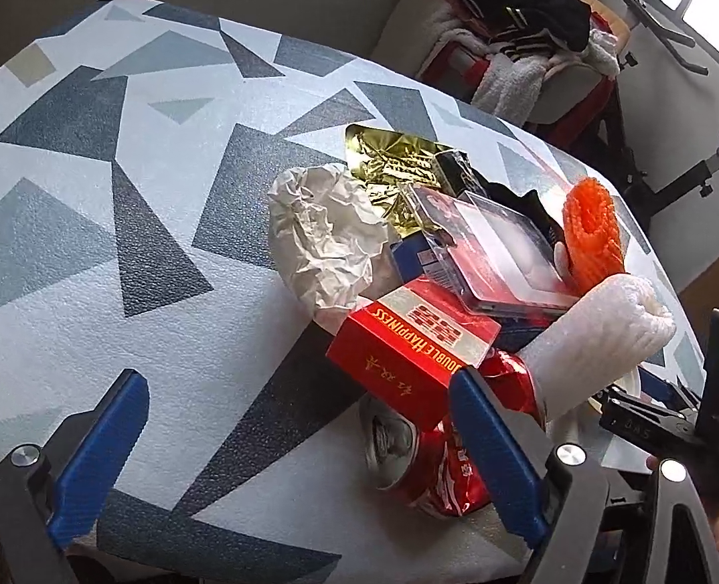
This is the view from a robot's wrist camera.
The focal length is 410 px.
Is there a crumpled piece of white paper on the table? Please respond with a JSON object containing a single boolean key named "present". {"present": true}
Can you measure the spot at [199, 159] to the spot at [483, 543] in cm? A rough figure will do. approximately 33 centimeters
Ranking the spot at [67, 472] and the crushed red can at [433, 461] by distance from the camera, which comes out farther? the crushed red can at [433, 461]
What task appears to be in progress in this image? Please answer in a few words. Picking up or sorting discarded items
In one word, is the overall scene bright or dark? Bright
